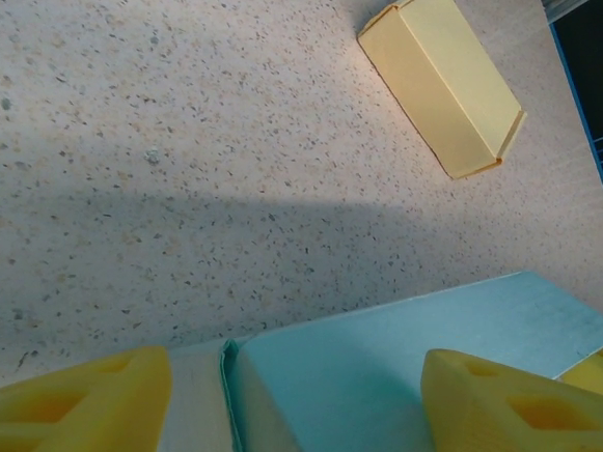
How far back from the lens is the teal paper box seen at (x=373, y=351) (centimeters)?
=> It's roughly 10.9 centimeters from the lens.
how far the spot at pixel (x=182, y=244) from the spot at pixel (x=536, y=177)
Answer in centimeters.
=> My estimate is 42.7 centimeters.
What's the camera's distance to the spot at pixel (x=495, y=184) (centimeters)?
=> 40.4 centimeters from the camera.
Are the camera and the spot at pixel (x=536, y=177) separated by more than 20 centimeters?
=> yes
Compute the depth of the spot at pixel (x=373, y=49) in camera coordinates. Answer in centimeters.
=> 32.7 centimeters from the camera.
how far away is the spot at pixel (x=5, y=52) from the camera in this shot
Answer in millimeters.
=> Estimated at 173 millimeters.
